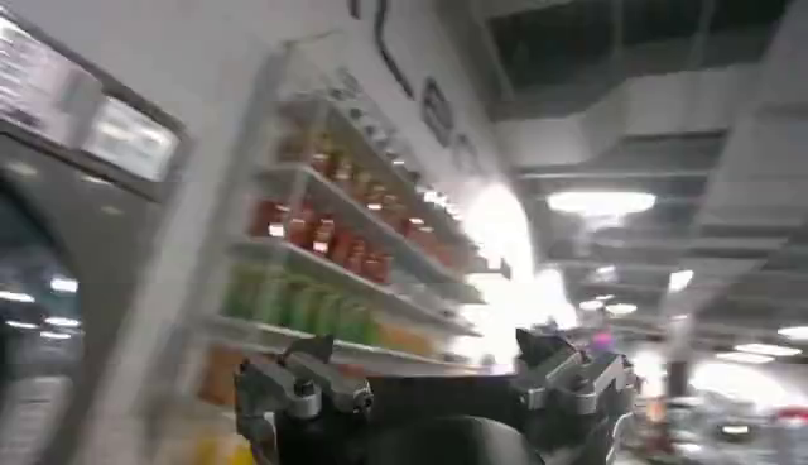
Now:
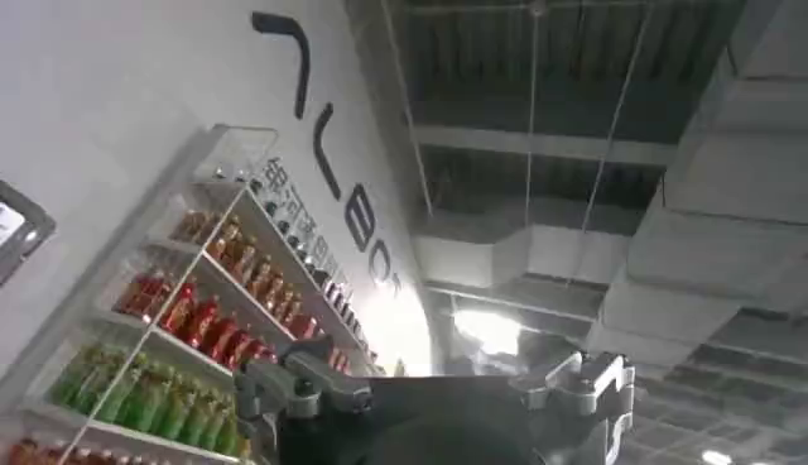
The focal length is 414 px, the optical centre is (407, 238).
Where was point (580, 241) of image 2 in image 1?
[688, 86]
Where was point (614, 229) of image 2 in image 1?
[733, 58]
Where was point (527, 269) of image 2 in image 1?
[625, 133]
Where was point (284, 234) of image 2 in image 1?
[372, 139]
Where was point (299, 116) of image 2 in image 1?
[357, 16]
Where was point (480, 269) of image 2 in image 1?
[572, 145]
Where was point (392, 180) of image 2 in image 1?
[462, 66]
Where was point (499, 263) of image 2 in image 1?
[592, 133]
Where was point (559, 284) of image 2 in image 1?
[665, 142]
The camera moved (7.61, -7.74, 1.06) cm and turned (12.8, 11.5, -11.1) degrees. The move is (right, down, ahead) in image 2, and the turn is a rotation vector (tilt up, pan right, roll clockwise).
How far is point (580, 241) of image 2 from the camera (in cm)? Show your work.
Match in image 1: (688, 86)
Lens distortion: small
Without the rotation = (688, 86) rotated by (-12.8, -11.5, 11.1) degrees = (584, 235)
Parallax in y = 235 - 241 = -6 px, too small to triangulate
Estimated depth ≈ 452.4 cm
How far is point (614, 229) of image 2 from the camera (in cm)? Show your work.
Match in image 1: (733, 58)
Lens distortion: small
Without the rotation = (733, 58) rotated by (-12.8, -11.5, 11.1) degrees = (619, 221)
Parallax in y = 221 - 229 = -8 px, too small to triangulate
Estimated depth ≈ 425.4 cm
